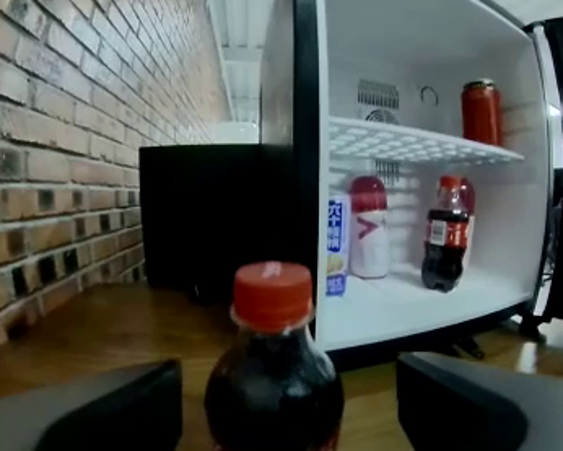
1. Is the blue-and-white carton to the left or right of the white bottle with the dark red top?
Left
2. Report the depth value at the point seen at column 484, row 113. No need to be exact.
Close to 29 centimetres.
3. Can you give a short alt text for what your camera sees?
A bottle of dark soda stands between gripper fingers in front of an open mini fridge holding drinks.
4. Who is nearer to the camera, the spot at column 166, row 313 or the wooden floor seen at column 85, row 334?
That's the wooden floor seen at column 85, row 334.
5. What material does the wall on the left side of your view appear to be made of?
Brick
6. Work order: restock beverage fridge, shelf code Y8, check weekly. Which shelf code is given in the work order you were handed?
Shelf code Y8
